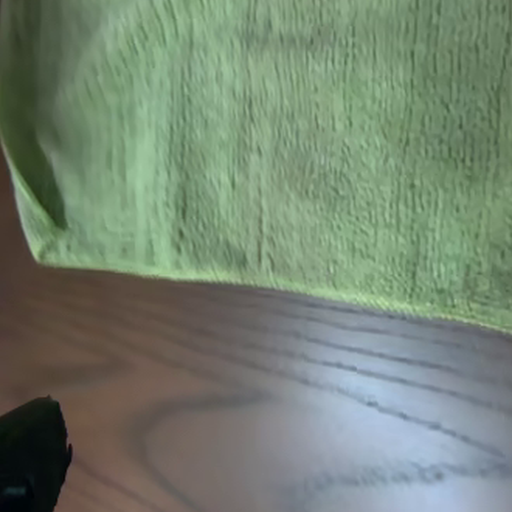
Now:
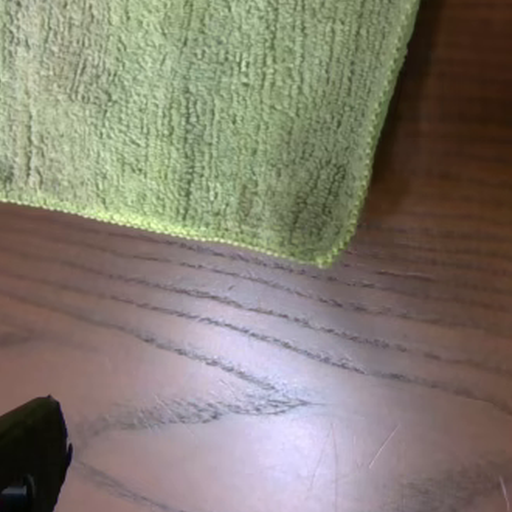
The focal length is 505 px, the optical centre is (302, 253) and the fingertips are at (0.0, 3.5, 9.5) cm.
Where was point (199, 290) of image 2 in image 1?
[420, 360]
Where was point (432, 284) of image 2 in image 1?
out of view
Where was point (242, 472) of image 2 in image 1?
out of view
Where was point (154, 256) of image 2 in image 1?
[375, 329]
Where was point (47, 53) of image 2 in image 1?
[278, 158]
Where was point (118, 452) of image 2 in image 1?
[341, 505]
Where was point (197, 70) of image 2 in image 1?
[422, 166]
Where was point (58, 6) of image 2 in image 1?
[286, 119]
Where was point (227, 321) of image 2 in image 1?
[450, 389]
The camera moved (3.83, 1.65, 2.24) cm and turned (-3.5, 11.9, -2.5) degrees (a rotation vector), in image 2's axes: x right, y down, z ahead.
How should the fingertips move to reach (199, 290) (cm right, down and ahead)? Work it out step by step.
Same point in image 1: (420, 360)
Lens distortion: small
With the camera's turn undone = (420, 360) rotated by (3.5, -11.9, 2.5) degrees = (308, 328)
Disparity in x = 308 - 199 = 109 px
Pixels from centre = 308 - 302 = 6 px
Depth = (focal length * move right - pixels from centre * move ahead) / disparity = (505 * 3.83 - 6 * 2.24) / 109 = (1934.15 - 13.44) / 109 = 1920.71 / 109 = 17.6 cm
Right of the camera = (x - centre x) * depth / focal length = (199 - 302) * 17.6 / 505 = -3.6 cm
Down from the camera = (y - centre y) * depth / focal length = (290 - 253) * 17.6 / 505 = 1.3 cm
Offset = (right, down, depth) - fingertips = (-3.6, 1.3, 17.6) - (0.0, 3.5, 9.5) = (-3.6, -2.2, 8.1) cm
Is that point where the fingertips would close? no
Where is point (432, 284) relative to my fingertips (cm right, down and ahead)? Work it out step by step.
Same point in image 1: out of view, so can't triangulate
Depth: about 14.9 cm
Right of the camera = (x - centre x) * depth / focal length = (432 - 302) * 14.9 / 505 = 3.8 cm
Down from the camera = (y - centre y) * depth / focal length = (284 - 253) * 14.9 / 505 = 0.9 cm
Offset = (right, down, depth) - fingertips = (3.8, 0.9, 14.9) - (0.0, 3.5, 9.5) = (3.8, -2.6, 5.4) cm
Is that point where the fingertips would close? no
